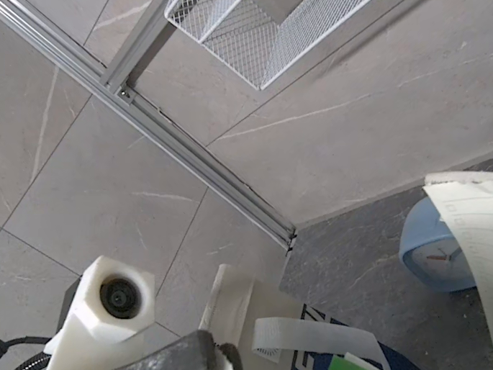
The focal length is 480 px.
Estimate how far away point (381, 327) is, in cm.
63.2
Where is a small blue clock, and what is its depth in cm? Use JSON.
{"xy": [431, 255], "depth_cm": 53.1}
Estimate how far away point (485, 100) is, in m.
0.602
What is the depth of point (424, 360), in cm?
54.9
